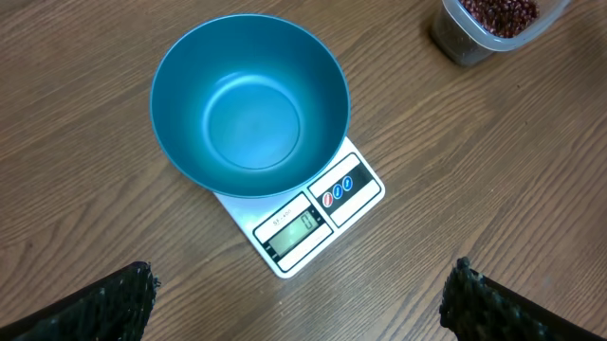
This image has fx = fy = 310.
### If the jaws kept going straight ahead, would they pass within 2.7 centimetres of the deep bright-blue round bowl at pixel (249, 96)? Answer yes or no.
No

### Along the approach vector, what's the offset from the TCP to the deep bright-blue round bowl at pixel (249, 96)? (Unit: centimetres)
Approx. 25.8 centimetres

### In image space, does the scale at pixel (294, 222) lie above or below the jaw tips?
Above

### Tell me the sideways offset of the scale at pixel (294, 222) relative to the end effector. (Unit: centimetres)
Left by 1.1 centimetres

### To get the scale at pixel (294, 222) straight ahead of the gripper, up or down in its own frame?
Down

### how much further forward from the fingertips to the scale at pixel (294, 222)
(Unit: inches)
Approx. 7.6 inches

